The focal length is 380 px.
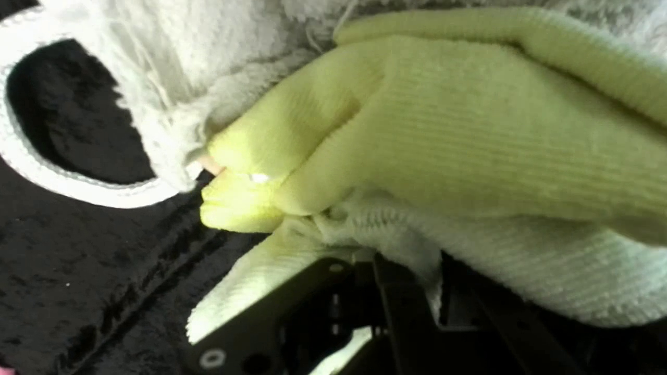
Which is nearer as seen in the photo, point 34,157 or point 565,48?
point 565,48

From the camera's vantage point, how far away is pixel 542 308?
0.101m

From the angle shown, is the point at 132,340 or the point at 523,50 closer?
the point at 523,50

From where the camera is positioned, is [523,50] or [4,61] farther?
[4,61]

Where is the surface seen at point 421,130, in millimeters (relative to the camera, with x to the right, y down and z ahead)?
(23, -16, 101)

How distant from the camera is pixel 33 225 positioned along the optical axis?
9.19 inches

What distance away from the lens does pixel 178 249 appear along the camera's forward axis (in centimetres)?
24.8

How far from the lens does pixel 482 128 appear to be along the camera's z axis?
9.5cm

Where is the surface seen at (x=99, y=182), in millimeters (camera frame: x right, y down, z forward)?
(-136, -5, 221)

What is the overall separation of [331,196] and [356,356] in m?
0.056

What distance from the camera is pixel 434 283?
0.126m

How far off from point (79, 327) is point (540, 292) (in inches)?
12.07

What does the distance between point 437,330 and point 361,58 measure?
8.1 cm

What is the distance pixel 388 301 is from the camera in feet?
0.318

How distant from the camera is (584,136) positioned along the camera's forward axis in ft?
0.286

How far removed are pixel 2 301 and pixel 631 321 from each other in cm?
34.6

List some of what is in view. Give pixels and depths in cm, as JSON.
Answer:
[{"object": "yellow cloth", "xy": [484, 136], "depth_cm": 9.4}]

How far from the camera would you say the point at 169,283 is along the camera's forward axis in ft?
0.857
